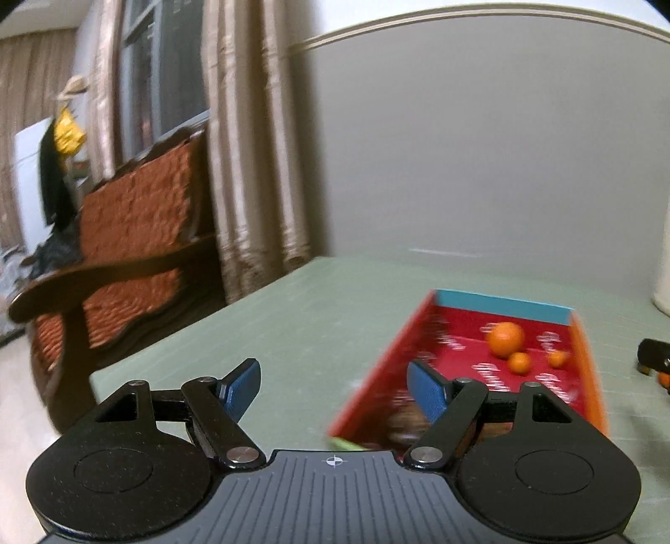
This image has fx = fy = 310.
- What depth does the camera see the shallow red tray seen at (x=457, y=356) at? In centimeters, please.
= 30.7
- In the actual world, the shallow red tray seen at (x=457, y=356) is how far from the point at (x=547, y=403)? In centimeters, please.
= 24.2
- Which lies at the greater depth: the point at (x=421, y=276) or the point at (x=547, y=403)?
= point at (x=421, y=276)
